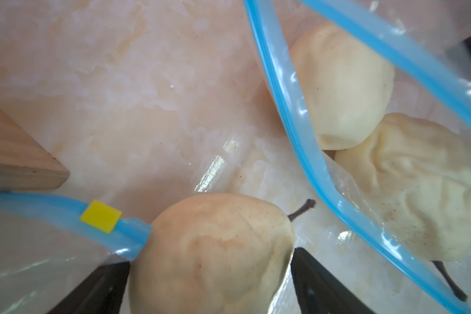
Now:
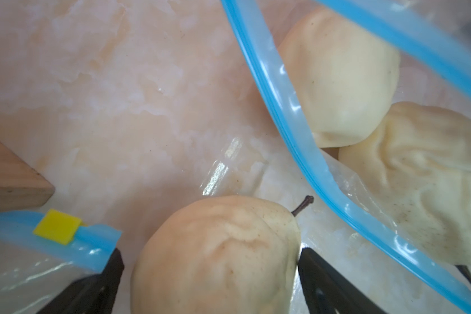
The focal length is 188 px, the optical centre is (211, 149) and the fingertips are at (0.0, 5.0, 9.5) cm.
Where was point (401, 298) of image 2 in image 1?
[383, 292]
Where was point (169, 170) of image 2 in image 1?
[177, 163]
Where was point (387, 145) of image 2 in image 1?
[379, 150]
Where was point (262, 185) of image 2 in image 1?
[263, 182]
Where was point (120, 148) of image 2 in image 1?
[132, 138]
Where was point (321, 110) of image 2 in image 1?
[323, 114]
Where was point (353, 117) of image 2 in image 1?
[350, 123]
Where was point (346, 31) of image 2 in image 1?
[350, 45]
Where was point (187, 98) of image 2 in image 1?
[197, 96]
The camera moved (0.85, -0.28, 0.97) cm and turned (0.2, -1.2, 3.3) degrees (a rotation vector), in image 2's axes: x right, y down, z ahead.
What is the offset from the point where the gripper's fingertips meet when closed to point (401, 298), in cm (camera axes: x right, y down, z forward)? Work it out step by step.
In image 1: (383, 292)
Lens distortion: small
Corrected for the turn = (383, 292) rotated by (-0.2, 1.2, -3.3) degrees = (399, 285)
Shift in y = 285 - 298 = -13 px
Pixels from centre = 285 - 149 = 136 px
Depth = (focal length * move down - pixels from centre * move ahead) / shift = (188 * (-0.28) - 136 * 0.97) / (-13) = (-52.64 - 131.92) / (-13) = -184.56 / (-13) = 14.2 cm
Right of the camera: about 14.4 cm
Down from the camera: about 10.5 cm
From the fingertips = (right, down, depth) - fingertips = (14.4, 10.5, 14.2) - (0.0, 5.0, 9.5) = (14.4, 5.5, 4.7) cm
If I closed now, would that point be between the fingertips? no
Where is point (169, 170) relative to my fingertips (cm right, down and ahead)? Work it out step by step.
In image 1: (177, 163)
Lens distortion: small
Corrected for the turn = (177, 163) rotated by (-0.2, 1.2, -3.3) degrees = (182, 165)
Shift in x = 182 - 169 = 13 px
Pixels from centre = 182 - 211 = -29 px
Depth = (focal length * move right - pixels from centre * move ahead) / shift = (188 * 0.85 - (-29) * 0.97) / 13 = (159.8 - (-28.13)) / 13 = 187.93 / 13 = 14.5 cm
Right of the camera = (x - centre x) * depth / focal length = (169 - 211) * 14.5 / 188 = -3.2 cm
Down from the camera = (y - centre y) * depth / focal length = (170 - 149) * 14.5 / 188 = 1.6 cm
From the fingertips = (right, down, depth) - fingertips = (-3.2, 1.6, 14.5) - (0.0, 5.0, 9.5) = (-3.2, -3.4, 5.0) cm
If I closed now, would that point be between the fingertips? no
